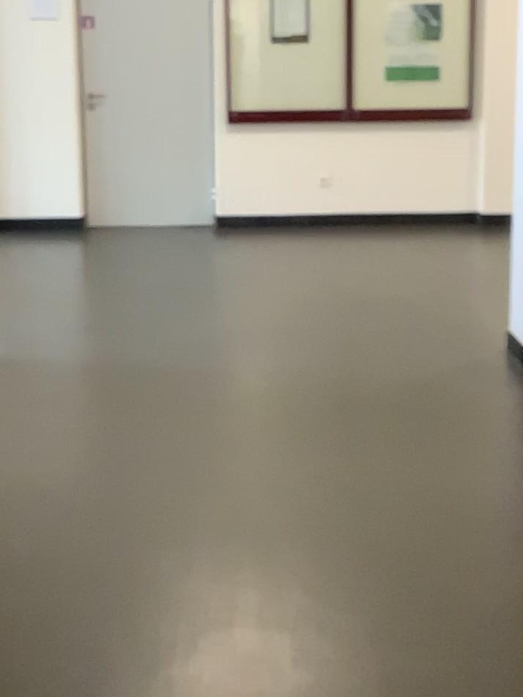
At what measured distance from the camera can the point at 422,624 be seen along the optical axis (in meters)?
3.01

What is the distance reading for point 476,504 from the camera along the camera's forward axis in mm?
3735

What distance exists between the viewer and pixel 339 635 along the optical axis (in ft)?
9.69

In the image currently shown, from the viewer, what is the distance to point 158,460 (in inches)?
161

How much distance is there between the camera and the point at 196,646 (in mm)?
2903

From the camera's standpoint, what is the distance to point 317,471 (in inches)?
158
